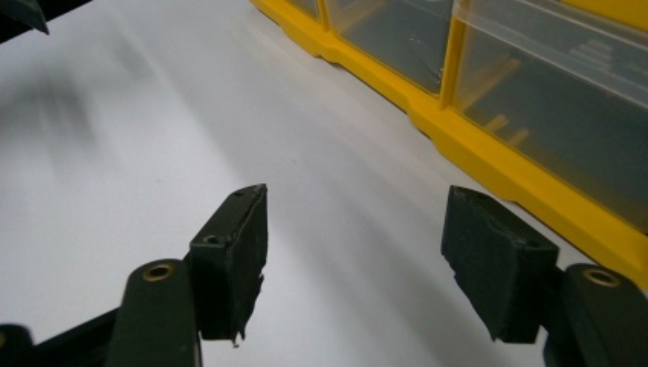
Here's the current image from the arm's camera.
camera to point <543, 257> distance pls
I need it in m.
0.070

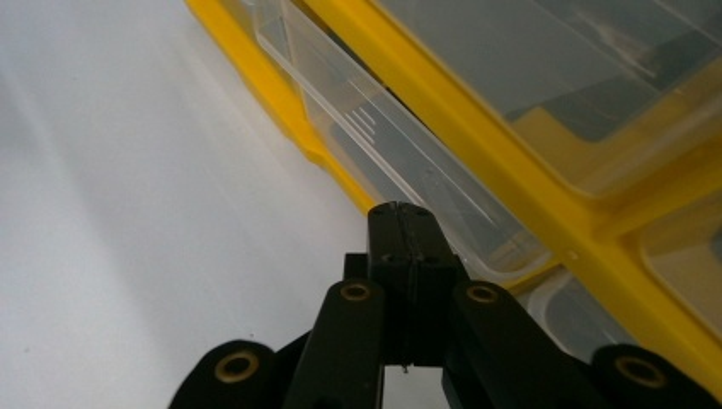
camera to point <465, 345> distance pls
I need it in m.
0.067

